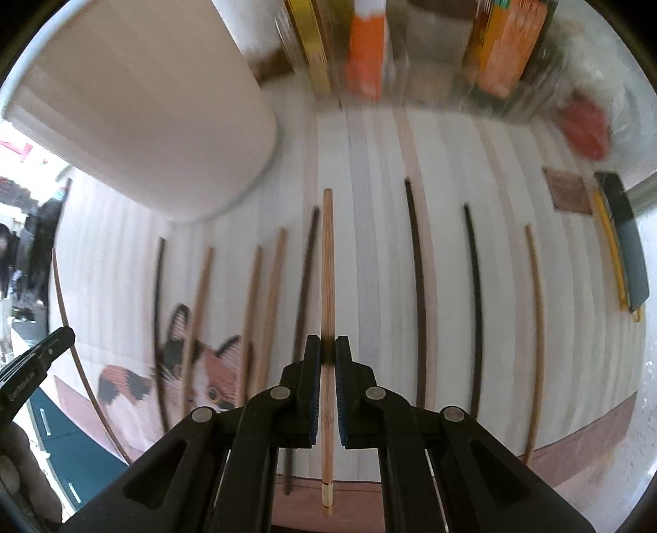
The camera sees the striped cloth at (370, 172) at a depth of 18 centimeters.
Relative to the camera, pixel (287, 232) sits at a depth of 19 centimeters.
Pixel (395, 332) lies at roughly 17 centimeters from the camera.
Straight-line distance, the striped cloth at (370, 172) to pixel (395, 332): 12 centimeters.
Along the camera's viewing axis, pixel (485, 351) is 15 centimeters out.
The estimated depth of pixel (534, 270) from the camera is 16 centimeters.
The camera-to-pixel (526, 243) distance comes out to 16 centimeters.
